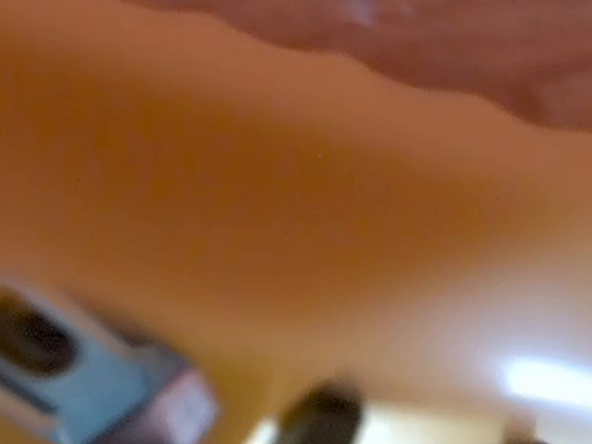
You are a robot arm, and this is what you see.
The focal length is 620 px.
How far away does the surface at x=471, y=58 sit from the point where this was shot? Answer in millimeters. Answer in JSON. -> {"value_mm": 83}
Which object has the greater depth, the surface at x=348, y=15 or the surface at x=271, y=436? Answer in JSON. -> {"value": "surface at x=271, y=436"}
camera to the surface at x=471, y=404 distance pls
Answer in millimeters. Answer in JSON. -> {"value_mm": 106}
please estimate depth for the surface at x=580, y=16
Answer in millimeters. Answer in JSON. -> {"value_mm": 83}
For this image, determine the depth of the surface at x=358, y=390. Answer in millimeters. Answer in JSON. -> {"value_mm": 102}
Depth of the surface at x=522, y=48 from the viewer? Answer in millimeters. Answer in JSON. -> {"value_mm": 83}
